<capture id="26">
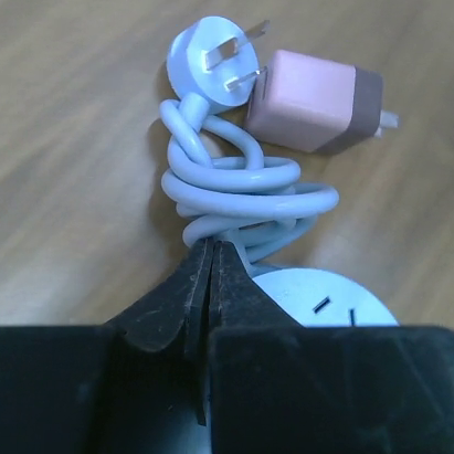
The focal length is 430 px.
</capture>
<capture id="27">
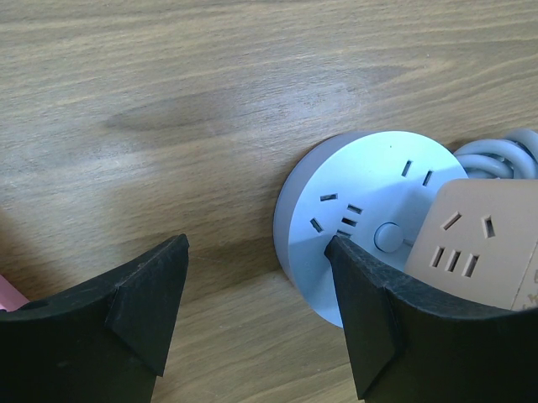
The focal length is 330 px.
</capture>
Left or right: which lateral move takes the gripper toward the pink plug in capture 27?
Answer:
left
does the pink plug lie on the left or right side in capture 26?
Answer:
right
